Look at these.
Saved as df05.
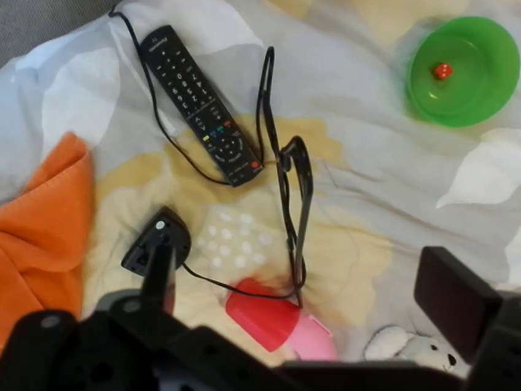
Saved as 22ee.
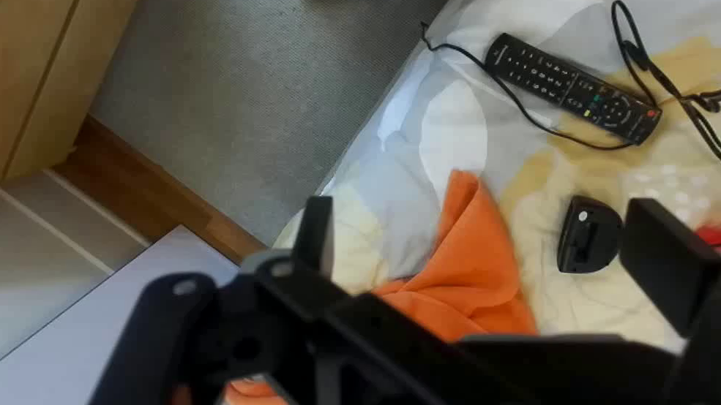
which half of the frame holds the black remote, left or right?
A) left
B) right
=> B
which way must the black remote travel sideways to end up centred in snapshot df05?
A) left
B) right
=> B
